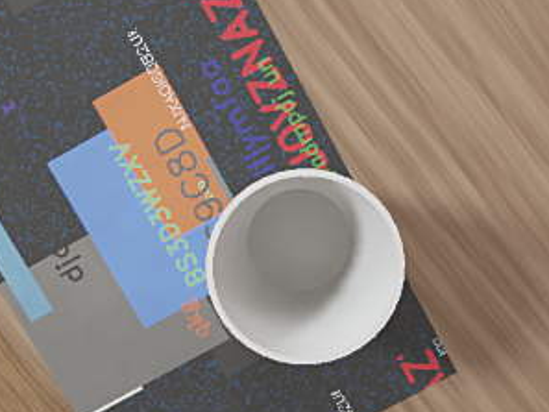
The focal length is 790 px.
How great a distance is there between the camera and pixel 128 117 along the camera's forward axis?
1.421 feet

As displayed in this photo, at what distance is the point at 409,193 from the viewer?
440 mm

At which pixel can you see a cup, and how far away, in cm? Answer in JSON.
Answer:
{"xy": [305, 266], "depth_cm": 43.9}

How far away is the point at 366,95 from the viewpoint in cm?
43.3

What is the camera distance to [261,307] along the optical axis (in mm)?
403

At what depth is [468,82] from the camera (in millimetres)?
433

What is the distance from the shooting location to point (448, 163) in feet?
1.437

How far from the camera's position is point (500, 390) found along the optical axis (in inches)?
17.85
